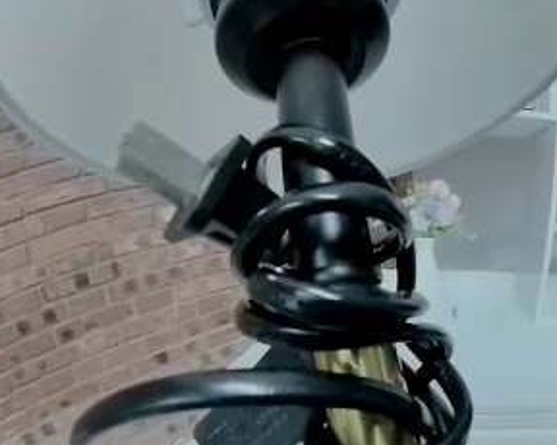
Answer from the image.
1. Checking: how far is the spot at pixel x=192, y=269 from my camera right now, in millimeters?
964 mm
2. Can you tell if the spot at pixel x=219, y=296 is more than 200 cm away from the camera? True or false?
False
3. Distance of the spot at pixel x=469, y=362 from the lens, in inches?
16.6 in
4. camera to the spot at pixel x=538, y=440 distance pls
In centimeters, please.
24.0 cm
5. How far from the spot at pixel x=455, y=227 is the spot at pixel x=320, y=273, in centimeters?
75.0 cm
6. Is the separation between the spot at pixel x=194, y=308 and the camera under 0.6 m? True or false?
False
